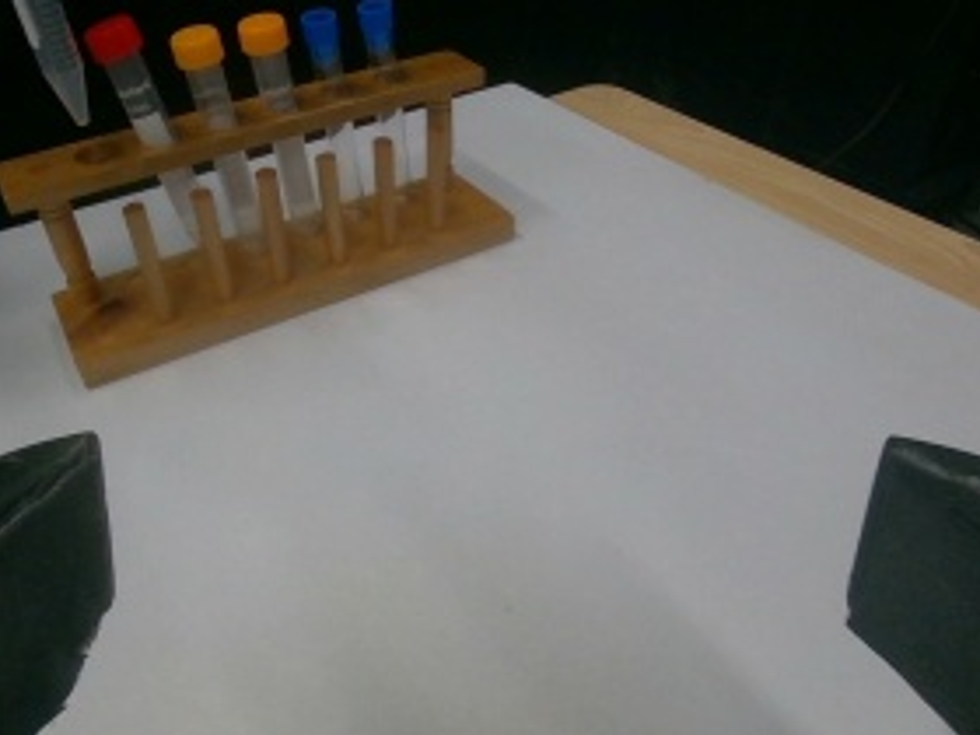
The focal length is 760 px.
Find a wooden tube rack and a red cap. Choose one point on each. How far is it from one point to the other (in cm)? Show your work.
Wooden tube rack: pixel (194, 299), depth ≈ 37.7 cm
Red cap: pixel (110, 40), depth ≈ 32.3 cm
Difference in the image plane ≈ 10.5 cm
Depth difference = 37.7 - 32.3 = 5.4 cm
Total distance = sqrt(difference in the image plane^2 + depth difference^2) = sqrt(10.5^2 + 5.4^2) = 11.8 cm
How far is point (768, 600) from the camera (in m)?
0.255
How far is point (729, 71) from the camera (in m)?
1.455
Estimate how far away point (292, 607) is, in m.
0.263
